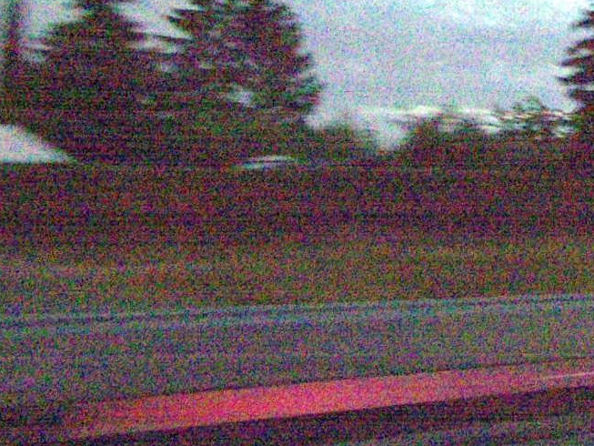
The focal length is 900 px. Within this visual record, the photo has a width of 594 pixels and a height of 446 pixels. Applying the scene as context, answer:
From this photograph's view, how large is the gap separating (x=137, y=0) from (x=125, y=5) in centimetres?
49

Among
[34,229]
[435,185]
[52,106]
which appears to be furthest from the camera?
[52,106]

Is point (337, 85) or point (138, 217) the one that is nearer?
point (138, 217)

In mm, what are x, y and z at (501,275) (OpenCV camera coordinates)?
(4436, 1080, 18946)

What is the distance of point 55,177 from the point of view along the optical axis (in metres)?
21.0

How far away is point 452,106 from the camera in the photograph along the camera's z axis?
102 ft

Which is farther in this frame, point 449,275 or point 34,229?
point 34,229

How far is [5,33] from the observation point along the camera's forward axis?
3105 centimetres

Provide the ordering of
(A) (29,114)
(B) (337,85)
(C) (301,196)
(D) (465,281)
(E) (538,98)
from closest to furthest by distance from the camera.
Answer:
(D) (465,281)
(C) (301,196)
(A) (29,114)
(B) (337,85)
(E) (538,98)

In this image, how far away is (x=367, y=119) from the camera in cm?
4315

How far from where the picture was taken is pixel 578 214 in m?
27.0

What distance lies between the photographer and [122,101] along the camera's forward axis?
33155 millimetres

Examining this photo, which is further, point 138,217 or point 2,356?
point 138,217

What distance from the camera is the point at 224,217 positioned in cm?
2250

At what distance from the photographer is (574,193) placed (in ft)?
88.6

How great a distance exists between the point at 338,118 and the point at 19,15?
54.8 ft

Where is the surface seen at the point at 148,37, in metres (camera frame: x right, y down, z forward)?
(-5.31, -6.59, 34.18)

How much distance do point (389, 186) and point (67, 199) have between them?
8414 mm

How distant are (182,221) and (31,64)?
39.9 ft

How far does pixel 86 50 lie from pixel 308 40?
22.5 metres

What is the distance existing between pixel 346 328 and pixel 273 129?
126 ft

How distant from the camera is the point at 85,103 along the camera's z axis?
33494mm

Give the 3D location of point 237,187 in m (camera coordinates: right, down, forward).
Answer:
(-1.38, -0.83, 22.64)
